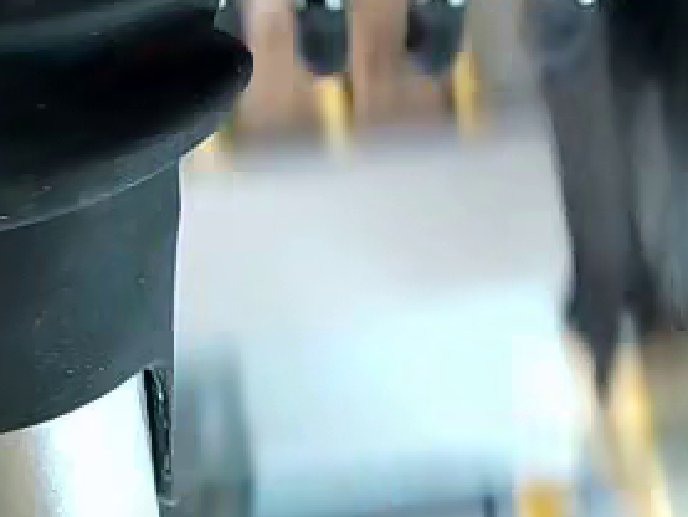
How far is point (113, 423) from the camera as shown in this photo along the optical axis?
0.302 feet

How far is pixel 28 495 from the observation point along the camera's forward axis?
0.089 m

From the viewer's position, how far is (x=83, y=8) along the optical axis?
0.183 feet

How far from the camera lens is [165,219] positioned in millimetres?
82

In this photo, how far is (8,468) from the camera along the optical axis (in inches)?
3.39

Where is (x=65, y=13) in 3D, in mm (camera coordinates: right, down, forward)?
(-21, -19, 55)

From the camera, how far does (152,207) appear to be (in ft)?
0.257

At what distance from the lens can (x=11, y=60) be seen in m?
0.060

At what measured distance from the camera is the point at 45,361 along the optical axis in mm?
81

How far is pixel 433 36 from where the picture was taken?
18.9 centimetres
